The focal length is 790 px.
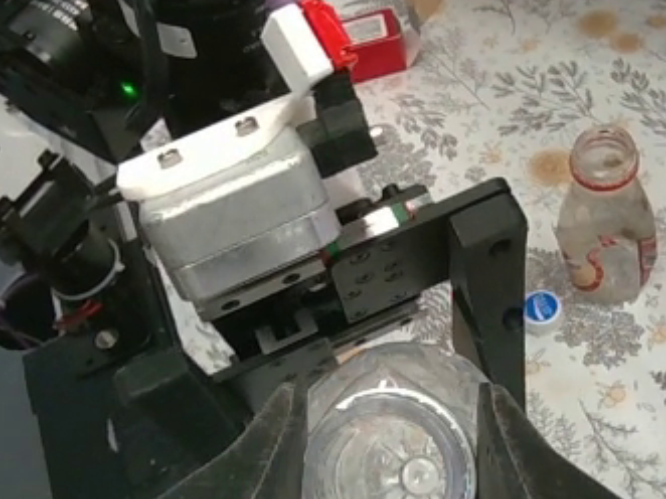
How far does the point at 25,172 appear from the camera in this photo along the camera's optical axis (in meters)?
0.590

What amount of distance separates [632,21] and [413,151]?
244mm

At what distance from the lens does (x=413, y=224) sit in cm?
23.6

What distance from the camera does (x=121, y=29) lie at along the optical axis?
0.925 feet

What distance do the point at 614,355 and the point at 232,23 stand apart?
0.393 metres

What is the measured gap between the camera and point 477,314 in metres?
0.251

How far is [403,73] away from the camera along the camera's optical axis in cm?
77.2

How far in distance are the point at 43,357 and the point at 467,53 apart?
1.552 ft

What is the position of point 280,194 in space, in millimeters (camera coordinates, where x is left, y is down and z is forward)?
(12, -13, 196)

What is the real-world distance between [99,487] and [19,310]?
8.21 inches

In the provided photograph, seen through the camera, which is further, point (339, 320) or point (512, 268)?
point (339, 320)

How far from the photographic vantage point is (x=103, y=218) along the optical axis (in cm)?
74.8

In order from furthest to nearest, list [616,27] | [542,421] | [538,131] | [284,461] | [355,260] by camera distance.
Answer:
[616,27] > [538,131] > [542,421] > [355,260] > [284,461]

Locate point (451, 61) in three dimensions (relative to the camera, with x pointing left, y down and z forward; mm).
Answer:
(-115, -179, 762)

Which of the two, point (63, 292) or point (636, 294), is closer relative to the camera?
point (636, 294)

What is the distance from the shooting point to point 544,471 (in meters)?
0.094

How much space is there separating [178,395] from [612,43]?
0.612 meters

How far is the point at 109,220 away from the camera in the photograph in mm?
745

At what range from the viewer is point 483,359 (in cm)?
26.4

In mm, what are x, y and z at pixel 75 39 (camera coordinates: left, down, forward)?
(94, -77, 305)

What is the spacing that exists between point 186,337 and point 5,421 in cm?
16.1

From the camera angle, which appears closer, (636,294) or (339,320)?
(339,320)

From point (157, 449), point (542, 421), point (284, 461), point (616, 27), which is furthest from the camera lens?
point (616, 27)
